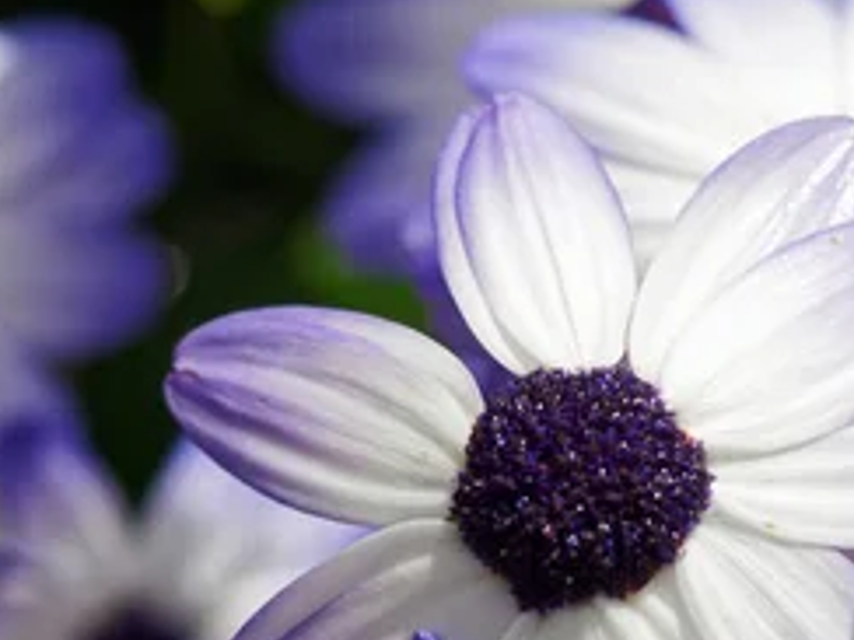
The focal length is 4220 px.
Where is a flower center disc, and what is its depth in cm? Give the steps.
Pixel: (579, 487)
Endpoints: (460, 533), (698, 445)
Apparent size = √((698 − 460)² + (533 − 445)²) = 254 px
Actual size ≈ 1.2 cm
Depth = focal length × actual size / apparent size = 4220 × 1.2 / 254 = 19.9 cm
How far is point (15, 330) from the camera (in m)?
0.274
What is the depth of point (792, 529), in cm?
20.8
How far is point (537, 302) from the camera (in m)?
0.211
